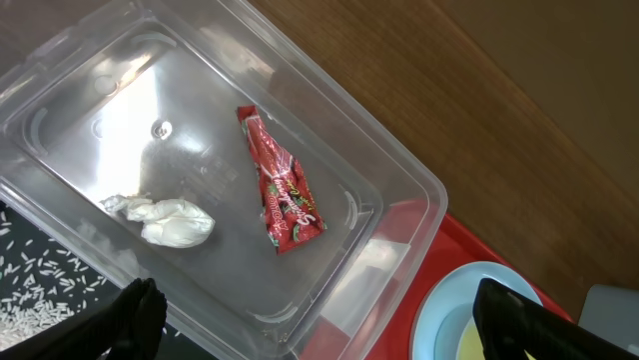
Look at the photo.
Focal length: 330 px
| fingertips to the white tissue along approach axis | 14 centimeters |
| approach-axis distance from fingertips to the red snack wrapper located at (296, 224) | 18 centimeters |
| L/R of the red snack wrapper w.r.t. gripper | Left |
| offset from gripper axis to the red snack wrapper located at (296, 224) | 2 centimeters left, 9 centimeters down |
